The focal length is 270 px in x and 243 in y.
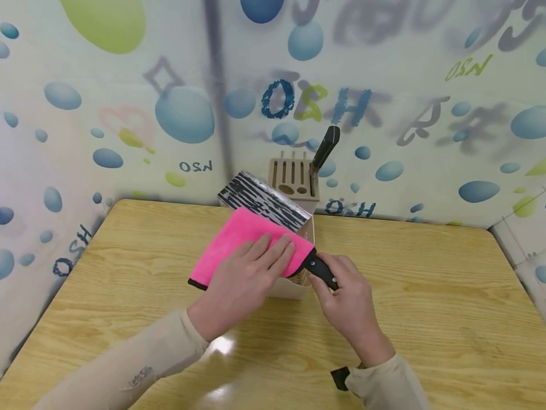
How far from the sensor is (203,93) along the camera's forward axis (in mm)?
481

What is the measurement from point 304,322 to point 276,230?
24.0 centimetres

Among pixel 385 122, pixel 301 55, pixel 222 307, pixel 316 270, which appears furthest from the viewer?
pixel 385 122

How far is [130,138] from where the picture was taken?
57.6 centimetres

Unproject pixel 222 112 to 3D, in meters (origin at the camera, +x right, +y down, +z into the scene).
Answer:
(-0.098, -0.196, 0.508)

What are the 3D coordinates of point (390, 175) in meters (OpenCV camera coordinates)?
(0.267, -0.075, 0.650)

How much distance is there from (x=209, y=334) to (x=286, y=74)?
0.470 m

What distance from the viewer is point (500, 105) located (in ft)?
1.653

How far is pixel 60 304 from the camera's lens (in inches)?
20.83

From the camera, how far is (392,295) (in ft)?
1.948

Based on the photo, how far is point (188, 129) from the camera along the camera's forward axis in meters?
0.542

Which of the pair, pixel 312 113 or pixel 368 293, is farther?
pixel 312 113

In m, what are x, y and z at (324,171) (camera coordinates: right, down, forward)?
(0.121, -0.089, 0.653)

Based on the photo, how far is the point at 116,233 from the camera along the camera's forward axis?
658 millimetres

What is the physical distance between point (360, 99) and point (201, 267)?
1.382 ft

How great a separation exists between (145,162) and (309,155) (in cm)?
39.2

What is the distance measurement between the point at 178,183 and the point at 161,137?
143 millimetres

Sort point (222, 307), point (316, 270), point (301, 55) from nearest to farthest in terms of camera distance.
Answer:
1. point (222, 307)
2. point (316, 270)
3. point (301, 55)

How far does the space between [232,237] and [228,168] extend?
0.258 metres

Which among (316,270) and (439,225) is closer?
(316,270)

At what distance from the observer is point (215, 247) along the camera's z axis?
16.60 inches

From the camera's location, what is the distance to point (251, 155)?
628mm

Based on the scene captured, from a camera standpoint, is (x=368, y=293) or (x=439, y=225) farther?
(x=439, y=225)
